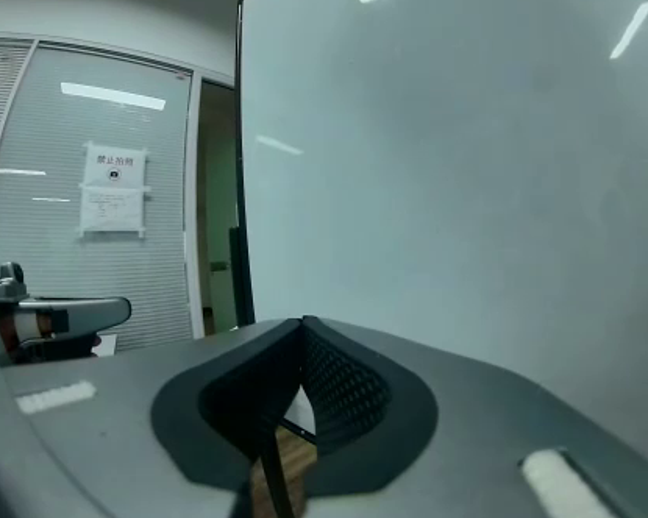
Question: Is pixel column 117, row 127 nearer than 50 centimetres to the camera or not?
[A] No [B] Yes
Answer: [A]

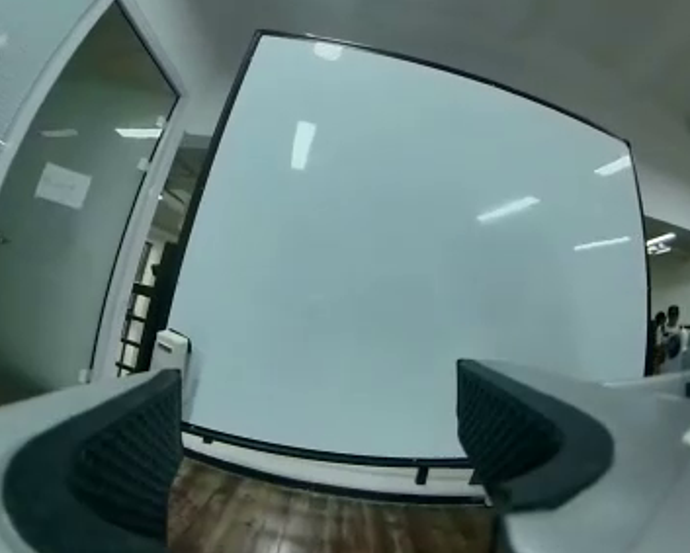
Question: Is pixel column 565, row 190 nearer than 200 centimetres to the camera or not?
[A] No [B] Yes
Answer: [B]

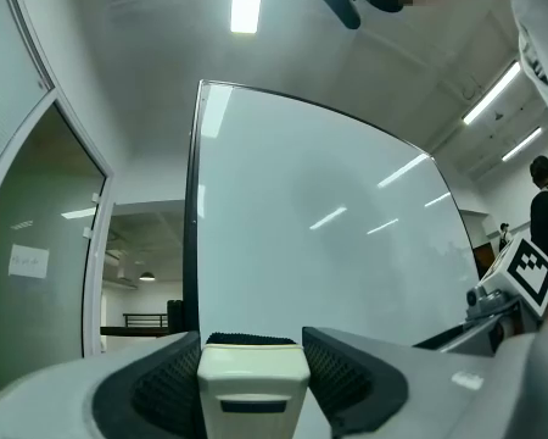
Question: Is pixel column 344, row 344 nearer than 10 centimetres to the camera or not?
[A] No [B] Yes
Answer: [B]

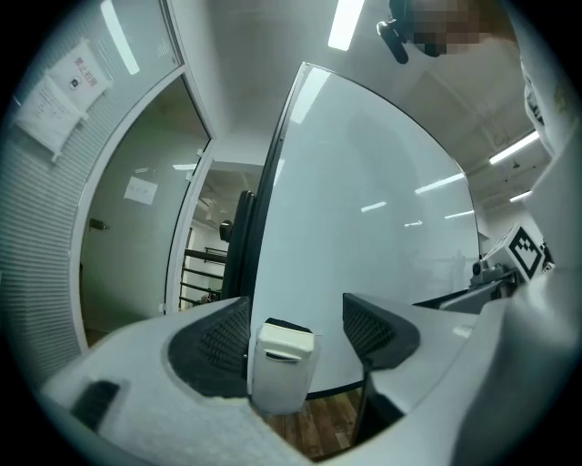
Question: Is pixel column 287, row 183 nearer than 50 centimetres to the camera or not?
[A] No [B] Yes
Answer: [B]

